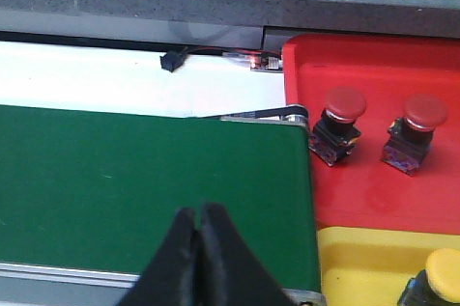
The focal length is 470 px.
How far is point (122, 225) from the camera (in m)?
0.35
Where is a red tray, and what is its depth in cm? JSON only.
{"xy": [456, 196], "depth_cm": 45.0}
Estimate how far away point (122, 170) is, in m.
0.39
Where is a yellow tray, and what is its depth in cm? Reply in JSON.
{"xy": [368, 264], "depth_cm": 39.5}
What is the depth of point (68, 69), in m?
0.58
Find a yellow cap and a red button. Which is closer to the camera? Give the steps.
Yellow cap: pixel (456, 278), depth ≈ 31.7 cm
Red button: pixel (424, 110), depth ≈ 42.2 cm
Depths: 31.7 < 42.2
Answer: yellow cap
